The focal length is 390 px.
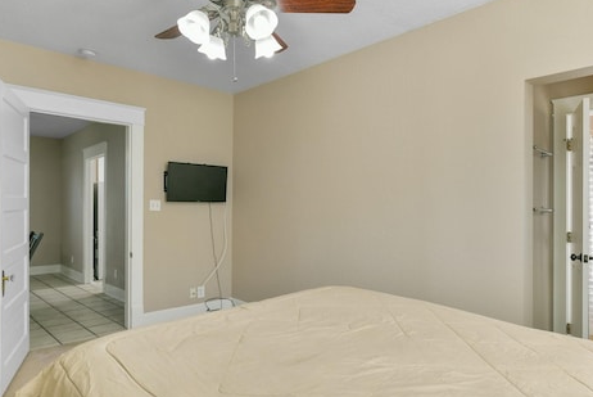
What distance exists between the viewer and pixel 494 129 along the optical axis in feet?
7.86

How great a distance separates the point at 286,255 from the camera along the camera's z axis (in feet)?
12.4

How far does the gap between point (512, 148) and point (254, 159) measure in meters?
2.58

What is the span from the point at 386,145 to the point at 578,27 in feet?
4.29

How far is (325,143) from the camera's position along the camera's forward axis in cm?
343

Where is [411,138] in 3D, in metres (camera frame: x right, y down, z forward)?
(0.83, -0.43, 2.80)

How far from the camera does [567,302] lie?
9.22 feet

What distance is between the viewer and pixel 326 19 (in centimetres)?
265

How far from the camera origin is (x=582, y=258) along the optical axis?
272cm

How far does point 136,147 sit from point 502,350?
352 cm

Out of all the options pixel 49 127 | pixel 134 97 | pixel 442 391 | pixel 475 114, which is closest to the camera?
pixel 442 391

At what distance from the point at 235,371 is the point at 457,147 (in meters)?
2.05

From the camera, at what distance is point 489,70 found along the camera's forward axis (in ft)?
7.95

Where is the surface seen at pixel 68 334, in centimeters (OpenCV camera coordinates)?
(-218, 131, 371)

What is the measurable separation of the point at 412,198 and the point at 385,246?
16.8 inches

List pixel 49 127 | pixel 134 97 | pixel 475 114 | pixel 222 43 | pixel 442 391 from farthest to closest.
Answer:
pixel 49 127 → pixel 134 97 → pixel 475 114 → pixel 222 43 → pixel 442 391

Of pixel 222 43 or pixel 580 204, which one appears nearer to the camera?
pixel 222 43

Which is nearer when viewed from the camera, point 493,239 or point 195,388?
point 195,388

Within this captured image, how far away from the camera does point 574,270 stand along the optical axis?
2.80m

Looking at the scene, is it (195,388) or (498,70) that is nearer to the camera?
(195,388)

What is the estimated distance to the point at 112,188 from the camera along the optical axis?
5315 millimetres

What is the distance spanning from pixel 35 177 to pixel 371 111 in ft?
21.2

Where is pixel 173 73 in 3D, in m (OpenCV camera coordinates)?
(-1.21, -1.23, 3.87)
